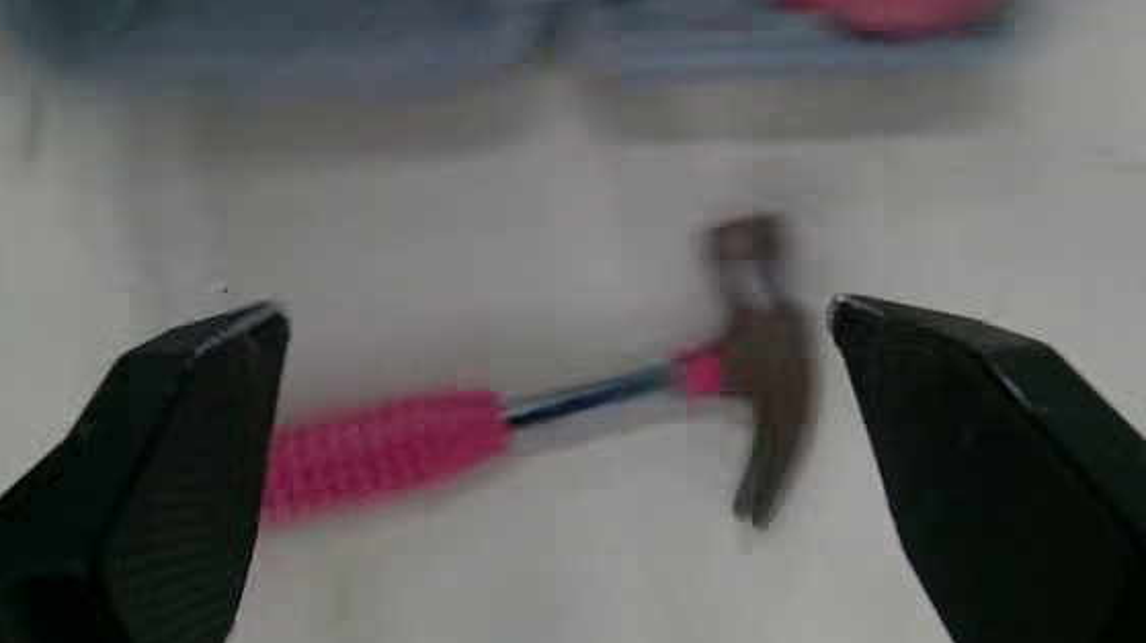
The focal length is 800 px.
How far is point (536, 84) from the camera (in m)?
0.201
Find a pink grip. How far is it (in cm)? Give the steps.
Location: (355, 459)
Edges: (372, 408), (393, 496)
Span in the image = sqrt((393 - 372)**2 + (496 - 408)**2) = 90 px
Physical span ~ 2.1 cm
Depth = focal length * physical span / span in the image = 800 * 2.1 / 90 = 18.7 cm
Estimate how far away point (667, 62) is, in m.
0.197
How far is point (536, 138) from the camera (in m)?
0.202
